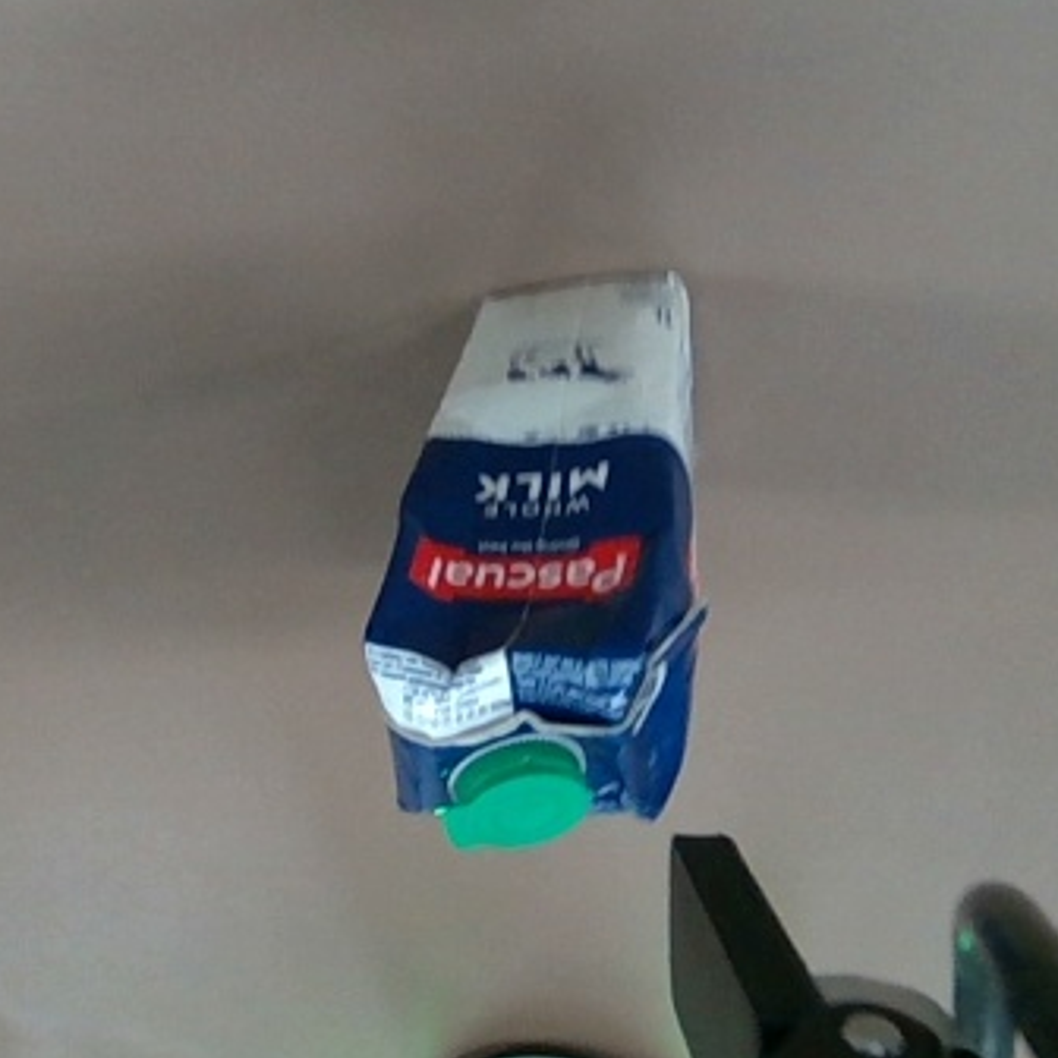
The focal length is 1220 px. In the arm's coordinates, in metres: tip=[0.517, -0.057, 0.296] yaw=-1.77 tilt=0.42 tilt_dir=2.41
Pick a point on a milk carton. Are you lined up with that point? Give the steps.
Milk carton: pixel (533, 621)
Where the gripper would land: (537, 204)
Gap right in the image ≈ 0.019 m
Gap up in the image ≈ -0.040 m
Image right, in the arm's axes = (cos(yaw), sin(yaw)) = (cos(-1.77), sin(-1.77)) = (-0.198, -0.980)
Image up, in the arm's axes = (-sin(yaw), cos(yaw)) = (0.980, -0.198)
Move = gap right × image right + gap up × image up = 0.019 × (-0.198, -0.980) + (-0.040) × (0.980, -0.198) = (-0.043, -0.011) m
Goal = tip + move = (0.517, -0.057) + (-0.043, -0.011) = (0.474, -0.068) m
Distance to move = √((-0.043)² + (-0.011)²) = 0.044 m
Lined up (within 0.02 m)? 0.044 ≥ 0.02, so no
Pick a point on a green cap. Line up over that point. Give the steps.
Green cap: pixel (521, 795)
Where the gripper would land: (537, 204)
Gap right in the image ≈ 0.020 m
Gap up in the image ≈ -0.079 m
Image right, in the arm's axes = (cos(yaw), sin(yaw)) = (cos(-1.77), sin(-1.77)) = (-0.198, -0.980)
Image up, in the arm's axes = (-sin(yaw), cos(yaw)) = (0.980, -0.198)
Move = gap right × image right + gap up × image up = 0.020 × (-0.198, -0.980) + (-0.079) × (0.980, -0.198) = (-0.081, -0.004) m
Goal = tip + move = (0.517, -0.057) + (-0.081, -0.004) = (0.436, -0.061) m
Distance to move = √((-0.081)² + (-0.004)²) = 0.081 m
Lined up before the move (within 0.02 m)? 0.081 ≥ 0.02, so no
